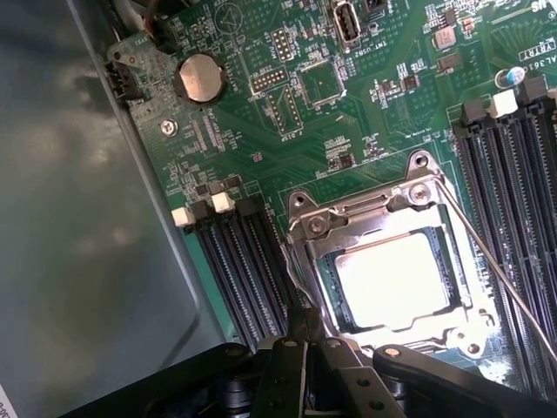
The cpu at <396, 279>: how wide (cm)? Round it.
4

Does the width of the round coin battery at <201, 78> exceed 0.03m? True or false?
false

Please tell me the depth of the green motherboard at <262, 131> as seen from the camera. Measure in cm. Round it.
16

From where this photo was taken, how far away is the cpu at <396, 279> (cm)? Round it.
16

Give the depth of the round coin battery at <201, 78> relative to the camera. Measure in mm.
151

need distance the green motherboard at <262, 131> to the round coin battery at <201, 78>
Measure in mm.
35

